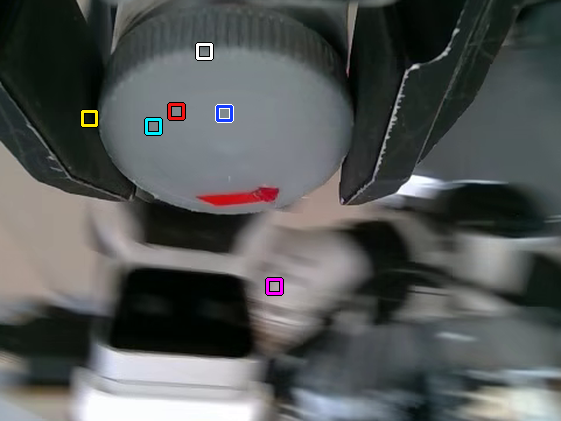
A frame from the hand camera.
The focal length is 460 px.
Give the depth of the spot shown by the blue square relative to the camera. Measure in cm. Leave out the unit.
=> 8
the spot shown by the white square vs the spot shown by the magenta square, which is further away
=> spot shown by the magenta square
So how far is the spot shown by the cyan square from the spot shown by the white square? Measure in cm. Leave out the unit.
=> 2
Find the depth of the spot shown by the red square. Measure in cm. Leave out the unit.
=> 8
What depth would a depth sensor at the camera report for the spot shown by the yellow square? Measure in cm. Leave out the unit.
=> 8
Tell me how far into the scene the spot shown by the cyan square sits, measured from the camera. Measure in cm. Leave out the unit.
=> 8
